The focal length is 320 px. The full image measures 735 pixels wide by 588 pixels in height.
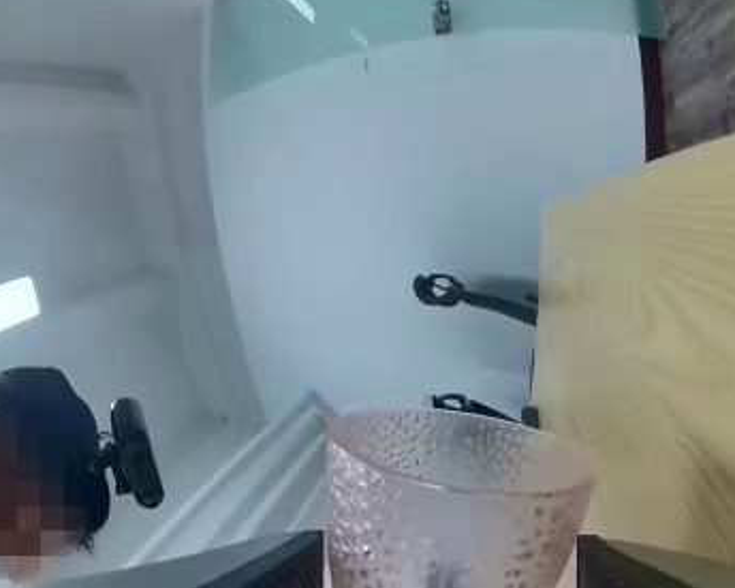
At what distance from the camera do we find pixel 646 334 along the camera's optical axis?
0.135 m

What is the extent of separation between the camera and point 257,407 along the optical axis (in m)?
2.396

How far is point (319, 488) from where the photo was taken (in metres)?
1.834

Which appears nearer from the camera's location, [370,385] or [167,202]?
[370,385]

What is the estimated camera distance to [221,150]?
199.4cm

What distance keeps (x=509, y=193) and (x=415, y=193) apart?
1.462ft

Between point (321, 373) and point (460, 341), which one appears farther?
point (321, 373)

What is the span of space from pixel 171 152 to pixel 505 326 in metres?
2.525

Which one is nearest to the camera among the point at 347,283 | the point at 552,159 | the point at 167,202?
the point at 552,159

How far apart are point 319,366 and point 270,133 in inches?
54.83

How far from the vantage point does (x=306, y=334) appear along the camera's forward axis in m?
2.024

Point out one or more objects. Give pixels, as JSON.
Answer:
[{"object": "cup", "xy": [451, 554]}]

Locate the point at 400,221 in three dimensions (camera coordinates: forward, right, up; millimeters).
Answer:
(1650, 158, 367)

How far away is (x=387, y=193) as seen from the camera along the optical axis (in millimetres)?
1649

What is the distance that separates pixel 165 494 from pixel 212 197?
1989 millimetres

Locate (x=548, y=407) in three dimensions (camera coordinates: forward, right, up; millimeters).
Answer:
(395, 259, -156)

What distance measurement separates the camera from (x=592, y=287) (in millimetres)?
235

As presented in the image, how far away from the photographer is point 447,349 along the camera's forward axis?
66.01 inches
